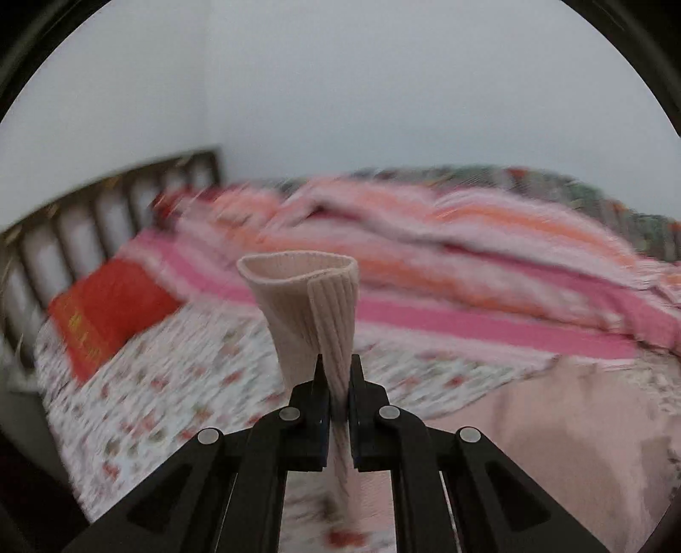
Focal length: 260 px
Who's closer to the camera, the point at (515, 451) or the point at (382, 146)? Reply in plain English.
The point at (515, 451).
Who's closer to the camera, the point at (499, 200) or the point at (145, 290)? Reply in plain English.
The point at (499, 200).
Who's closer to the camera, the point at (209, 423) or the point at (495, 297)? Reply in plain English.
The point at (209, 423).
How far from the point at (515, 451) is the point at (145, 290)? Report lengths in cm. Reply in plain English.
approx 73.0 centimetres
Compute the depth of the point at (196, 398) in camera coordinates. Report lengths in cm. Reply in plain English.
Its depth is about 31.3 centimetres.
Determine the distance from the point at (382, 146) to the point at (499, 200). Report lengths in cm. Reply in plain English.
Somewhere around 37.6 centimetres.
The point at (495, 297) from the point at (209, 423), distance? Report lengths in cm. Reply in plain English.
approx 46.9 centimetres
